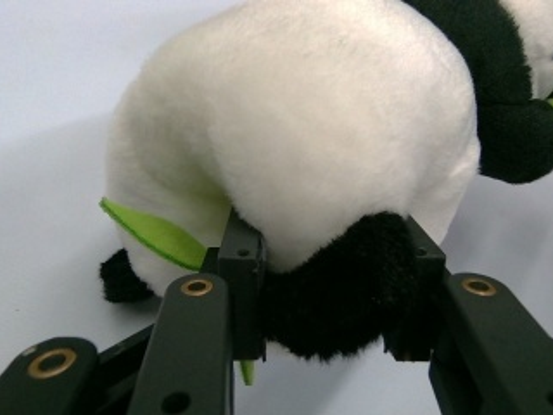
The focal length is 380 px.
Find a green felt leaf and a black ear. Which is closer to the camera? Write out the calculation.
Green felt leaf: at (161, 236), depth: about 11.0 cm
Black ear: at (330, 303), depth: about 7.9 cm
Comparison: 7.9 < 11.0
Answer: black ear
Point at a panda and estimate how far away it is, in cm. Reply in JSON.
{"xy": [318, 114], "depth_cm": 9.5}
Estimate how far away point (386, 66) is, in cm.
10.0
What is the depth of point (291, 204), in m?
0.084
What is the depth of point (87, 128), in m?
0.196
